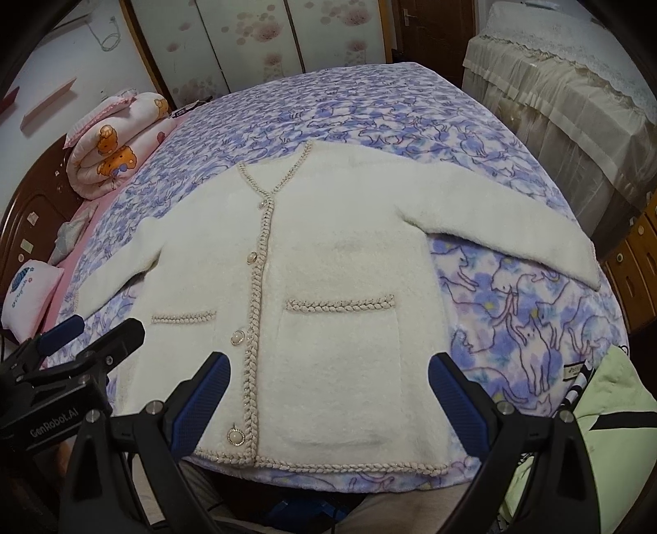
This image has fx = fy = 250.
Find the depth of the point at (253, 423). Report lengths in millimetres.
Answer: It's roughly 259 millimetres from the lens.
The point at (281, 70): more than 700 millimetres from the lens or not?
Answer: yes
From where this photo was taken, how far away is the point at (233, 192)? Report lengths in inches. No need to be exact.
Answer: Close to 20 inches.
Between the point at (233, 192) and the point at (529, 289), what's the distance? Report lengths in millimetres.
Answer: Roughly 583 millimetres.
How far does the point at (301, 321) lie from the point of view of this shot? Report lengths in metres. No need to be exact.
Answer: Depth: 0.32 metres.
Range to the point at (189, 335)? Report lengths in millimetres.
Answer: I'd say 338 millimetres.
